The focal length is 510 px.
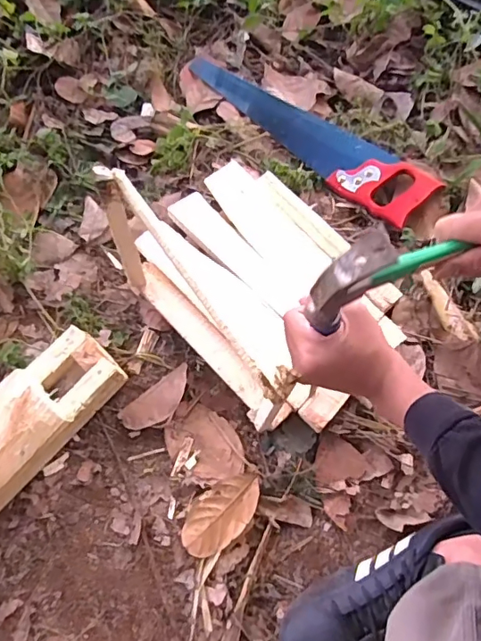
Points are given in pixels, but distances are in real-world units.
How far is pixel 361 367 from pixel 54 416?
15.10 inches

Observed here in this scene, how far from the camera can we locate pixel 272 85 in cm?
82.3

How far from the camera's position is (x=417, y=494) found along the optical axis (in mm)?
618

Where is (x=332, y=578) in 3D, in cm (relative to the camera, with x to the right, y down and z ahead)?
(10.1, 27.9, 57.3)

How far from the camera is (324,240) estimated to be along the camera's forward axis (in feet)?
2.308

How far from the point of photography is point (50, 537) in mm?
644

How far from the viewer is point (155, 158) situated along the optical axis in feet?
2.621

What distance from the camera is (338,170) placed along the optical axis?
746mm

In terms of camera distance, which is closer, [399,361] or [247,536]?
[399,361]

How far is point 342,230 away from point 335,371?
1.171 feet

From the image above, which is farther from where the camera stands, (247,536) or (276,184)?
(276,184)

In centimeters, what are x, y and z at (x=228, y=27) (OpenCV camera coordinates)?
(-2.2, -53.3, 90.2)

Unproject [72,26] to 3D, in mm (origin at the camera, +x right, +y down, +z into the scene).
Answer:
(-266, -468, 800)

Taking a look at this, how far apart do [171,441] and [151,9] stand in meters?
0.762

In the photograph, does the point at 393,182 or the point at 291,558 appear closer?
the point at 291,558

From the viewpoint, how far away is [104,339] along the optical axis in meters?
0.709

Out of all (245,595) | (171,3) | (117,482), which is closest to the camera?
(245,595)

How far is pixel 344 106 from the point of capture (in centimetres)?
80.6

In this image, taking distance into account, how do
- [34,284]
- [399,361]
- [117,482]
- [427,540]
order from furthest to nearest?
[34,284], [117,482], [427,540], [399,361]

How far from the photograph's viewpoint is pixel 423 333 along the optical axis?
2.220ft

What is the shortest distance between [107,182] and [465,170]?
0.543 m

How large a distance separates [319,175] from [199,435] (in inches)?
16.29

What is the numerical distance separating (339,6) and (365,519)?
0.810 metres
